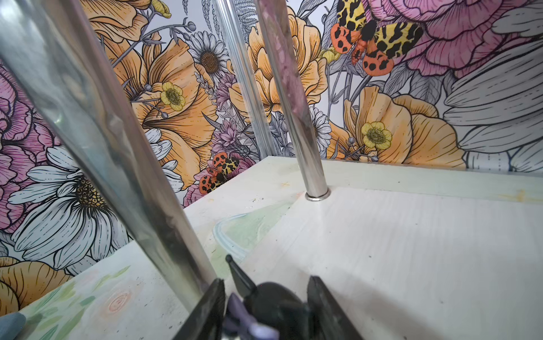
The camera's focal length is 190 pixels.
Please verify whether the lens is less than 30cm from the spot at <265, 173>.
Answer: No.
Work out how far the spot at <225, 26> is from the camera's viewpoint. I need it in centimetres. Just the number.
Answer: 54.0
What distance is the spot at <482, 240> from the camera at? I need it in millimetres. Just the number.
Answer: 126
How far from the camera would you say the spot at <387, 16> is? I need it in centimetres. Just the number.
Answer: 30.2
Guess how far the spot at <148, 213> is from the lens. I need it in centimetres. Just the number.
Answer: 9.6
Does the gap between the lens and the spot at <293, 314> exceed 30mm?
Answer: Yes.
